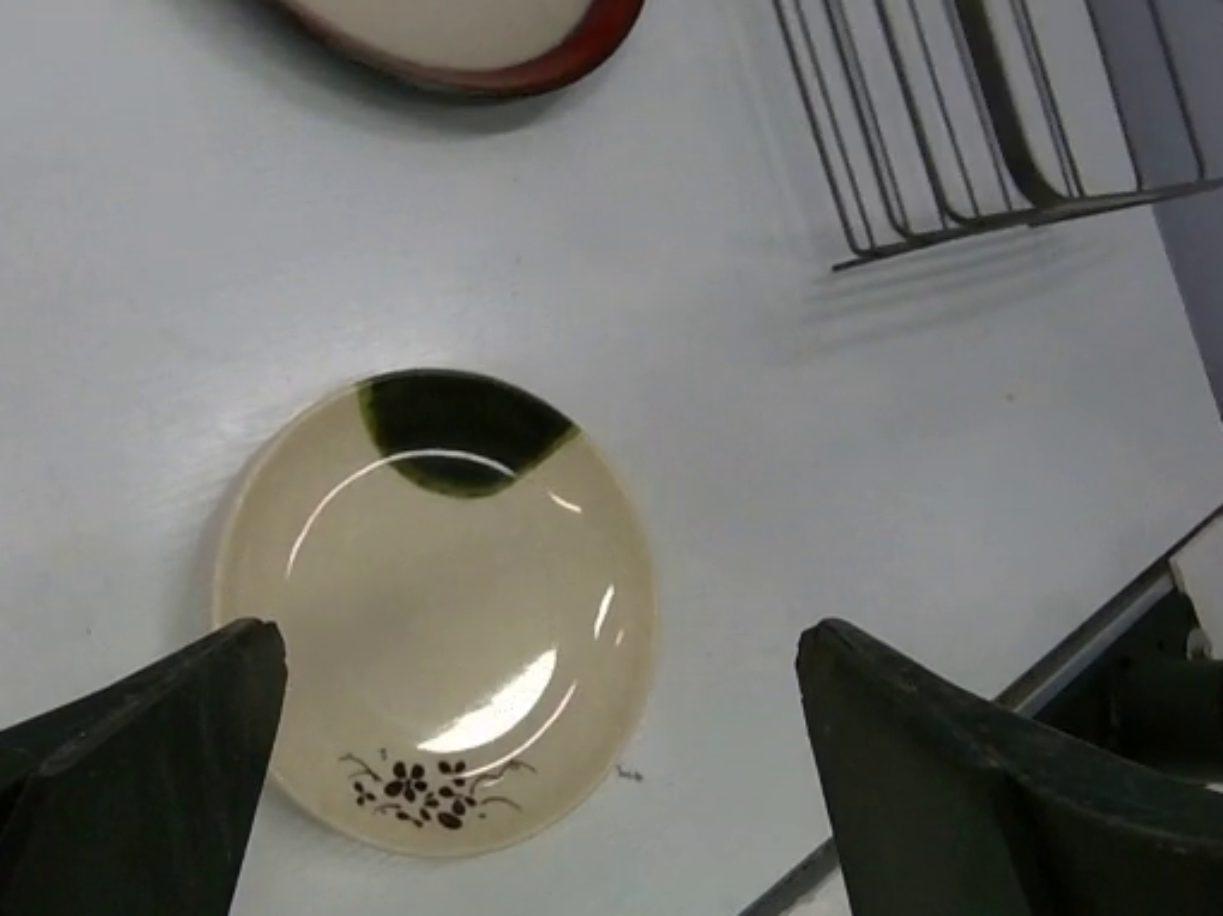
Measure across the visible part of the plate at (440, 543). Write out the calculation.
True size ≈ 14.9 cm
Opposite edges: (361, 385), (524, 837)
Size in pixels = √((524 - 361)² + (837 - 385)²) = 480 px
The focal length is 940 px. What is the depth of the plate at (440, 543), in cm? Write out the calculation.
Depth = focal length × true size / size in pixels = 940 × 14.9 / 480 = 29.2 cm
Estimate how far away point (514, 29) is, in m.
0.342
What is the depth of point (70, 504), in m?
0.250
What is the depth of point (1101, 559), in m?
0.520
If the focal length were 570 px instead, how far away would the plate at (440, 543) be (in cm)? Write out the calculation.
Depth = focal length × true size / size in pixels = 570 × 14.9 / 480 = 17.7 cm
